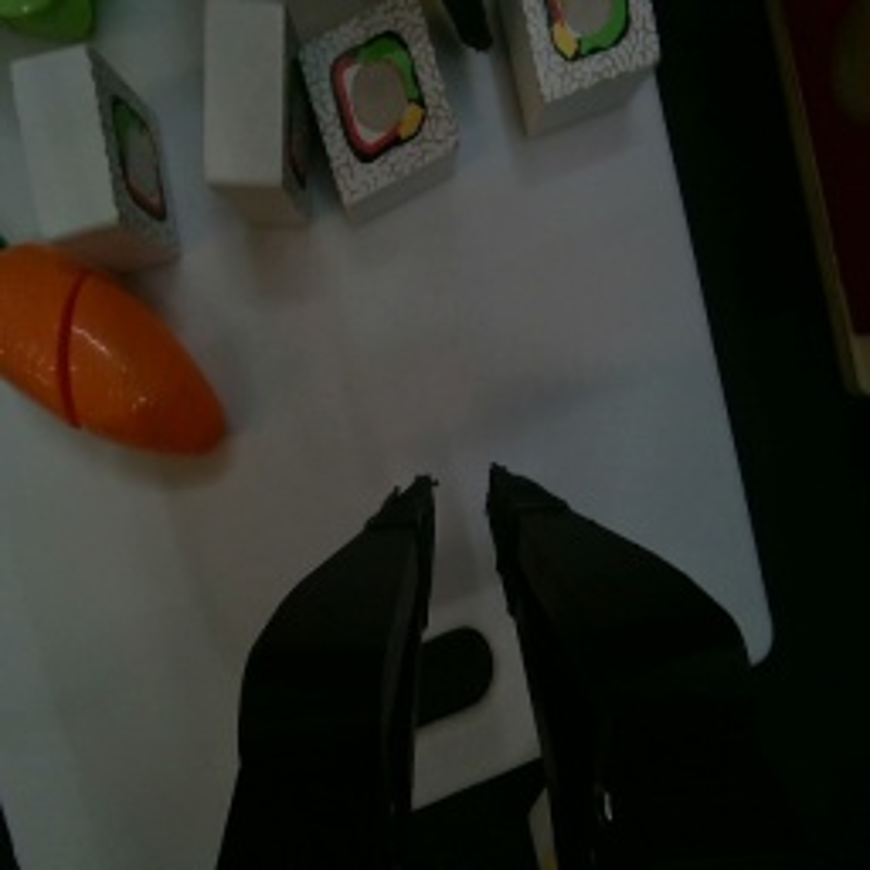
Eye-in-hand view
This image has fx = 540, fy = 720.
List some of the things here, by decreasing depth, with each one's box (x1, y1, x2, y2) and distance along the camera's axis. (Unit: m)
1. white cutting board: [0, 0, 771, 870]; 0.190 m
2. white toy block: [302, 0, 459, 221]; 0.164 m
3. white toy block: [500, 0, 659, 136]; 0.162 m
4. orange toy carrot: [0, 245, 224, 455]; 0.158 m
5. white toy block: [14, 48, 177, 272]; 0.150 m
6. white toy block: [204, 0, 313, 224]; 0.148 m

